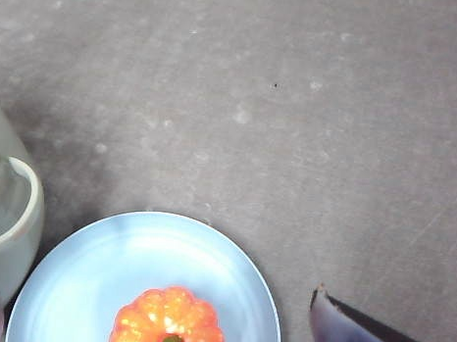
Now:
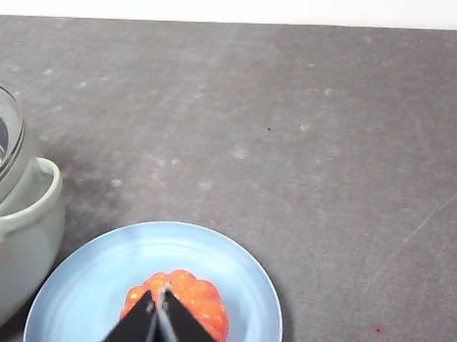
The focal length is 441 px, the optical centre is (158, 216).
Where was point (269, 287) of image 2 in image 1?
[268, 300]
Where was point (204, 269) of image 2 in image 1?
[198, 268]
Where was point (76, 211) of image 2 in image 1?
[56, 184]
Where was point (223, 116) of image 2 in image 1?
[223, 63]
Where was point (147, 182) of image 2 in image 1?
[136, 150]
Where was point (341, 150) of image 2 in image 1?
[354, 120]
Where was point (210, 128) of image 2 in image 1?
[208, 80]
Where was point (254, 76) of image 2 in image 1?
[262, 8]
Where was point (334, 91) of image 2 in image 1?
[352, 37]
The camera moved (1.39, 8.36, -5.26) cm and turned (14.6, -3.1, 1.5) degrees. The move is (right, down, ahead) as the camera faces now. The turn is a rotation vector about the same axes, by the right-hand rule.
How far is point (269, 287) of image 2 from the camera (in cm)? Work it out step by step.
In image 1: (268, 300)
Lens distortion: small
Corrected for the turn = (268, 300) rotated by (-14.6, 3.1, -1.5) degrees = (309, 424)
Shift in y = 424 − 287 = 137 px
Pixels from centre = 424 − 216 = 208 px
Depth = (focal length × move down − pixels from centre × move ahead) ÷ shift = (441 × 8.36 − 208 × (-5.26)) ÷ 137 = (3686.76 − (-1094.08)) ÷ 137 = 4780.84 ÷ 137 = 34.9 cm
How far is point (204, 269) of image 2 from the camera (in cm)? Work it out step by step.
In image 1: (198, 268)
Lens distortion: small
Corrected for the turn = (198, 268) rotated by (-14.6, 3.1, -1.5) degrees = (229, 387)
Shift in y = 387 − 269 = 118 px
Pixels from centre = 387 − 216 = 171 px
Depth = (focal length × move down − pixels from centre × move ahead) ÷ shift = (441 × 8.36 − 171 × (-5.26)) ÷ 118 = (3686.76 − (-899.46)) ÷ 118 = 4586.22 ÷ 118 = 38.9 cm
